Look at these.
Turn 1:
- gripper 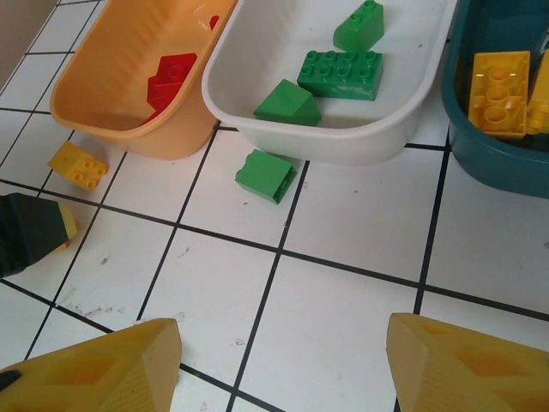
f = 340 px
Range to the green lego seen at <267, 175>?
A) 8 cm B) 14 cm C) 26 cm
C

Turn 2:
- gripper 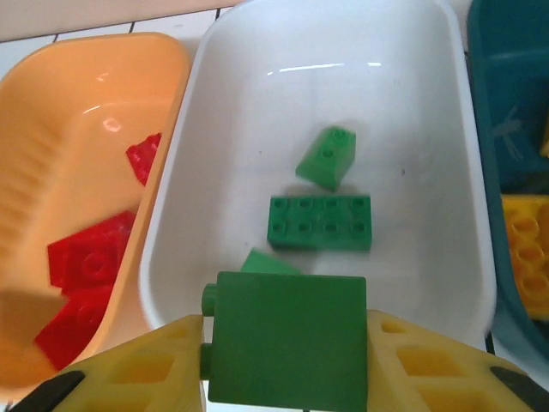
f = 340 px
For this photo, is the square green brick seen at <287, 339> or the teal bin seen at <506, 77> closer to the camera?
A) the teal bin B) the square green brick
B

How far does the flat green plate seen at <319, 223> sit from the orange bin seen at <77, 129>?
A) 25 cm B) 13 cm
A

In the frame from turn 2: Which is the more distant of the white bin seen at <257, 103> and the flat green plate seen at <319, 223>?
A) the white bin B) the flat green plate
A

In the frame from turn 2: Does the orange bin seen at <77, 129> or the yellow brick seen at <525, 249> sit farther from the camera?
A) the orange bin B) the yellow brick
A

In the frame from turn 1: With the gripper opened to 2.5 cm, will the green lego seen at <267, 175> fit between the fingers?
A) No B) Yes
A

